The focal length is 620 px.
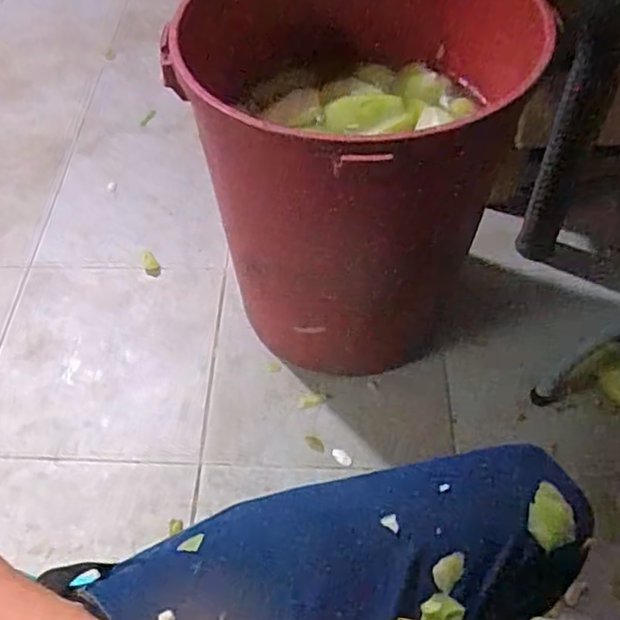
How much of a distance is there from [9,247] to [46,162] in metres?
0.24

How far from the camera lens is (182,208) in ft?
4.00

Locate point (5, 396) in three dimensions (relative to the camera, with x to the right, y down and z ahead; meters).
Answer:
(-0.519, 0.147, 1.028)

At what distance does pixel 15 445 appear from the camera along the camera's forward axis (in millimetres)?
987

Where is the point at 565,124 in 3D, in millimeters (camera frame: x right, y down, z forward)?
(425, -310, 1050)

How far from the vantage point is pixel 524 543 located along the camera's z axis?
0.45m

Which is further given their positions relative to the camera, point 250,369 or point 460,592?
point 250,369

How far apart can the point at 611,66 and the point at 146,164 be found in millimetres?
900

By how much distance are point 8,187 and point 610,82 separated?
1.18 metres

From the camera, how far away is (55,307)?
113.9cm

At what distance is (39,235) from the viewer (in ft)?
4.02

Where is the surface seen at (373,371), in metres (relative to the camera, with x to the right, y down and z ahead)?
(0.106, 0.104, 1.053)

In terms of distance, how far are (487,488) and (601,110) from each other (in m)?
0.80

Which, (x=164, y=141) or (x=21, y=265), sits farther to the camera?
(x=164, y=141)

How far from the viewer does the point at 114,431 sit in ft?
3.20

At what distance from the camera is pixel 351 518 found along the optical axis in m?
0.45

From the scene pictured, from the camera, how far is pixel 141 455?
965 millimetres

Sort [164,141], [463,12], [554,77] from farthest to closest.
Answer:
[164,141], [554,77], [463,12]

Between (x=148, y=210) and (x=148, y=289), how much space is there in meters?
0.20

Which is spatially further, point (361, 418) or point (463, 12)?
point (361, 418)

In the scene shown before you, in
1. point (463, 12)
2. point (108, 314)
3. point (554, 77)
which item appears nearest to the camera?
point (463, 12)

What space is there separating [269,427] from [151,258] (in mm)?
434

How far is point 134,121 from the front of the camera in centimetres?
141.6
